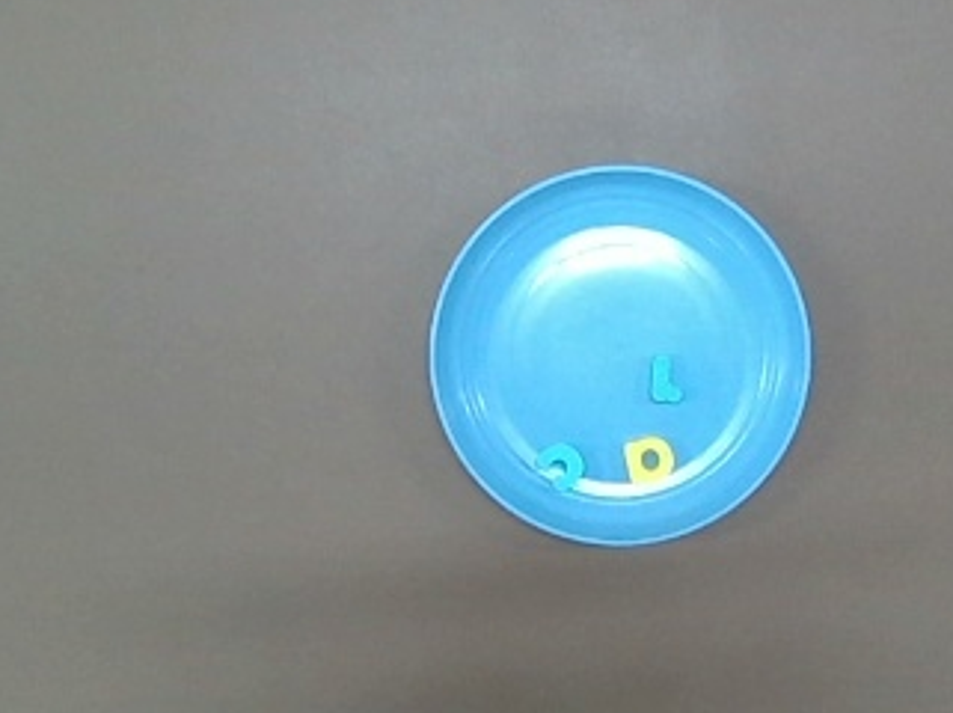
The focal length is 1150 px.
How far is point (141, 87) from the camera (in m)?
0.600
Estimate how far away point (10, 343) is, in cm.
60.4
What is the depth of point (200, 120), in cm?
60.2
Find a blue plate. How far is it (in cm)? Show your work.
Position in the image: (526, 301)
Edges: (428, 356), (811, 356)
Apparent size = 811 - 428 = 383 px
Real size: about 19.8 cm
Depth = focal length * real size / apparent size = 1150 * 19.8 / 383 = 59.5 cm
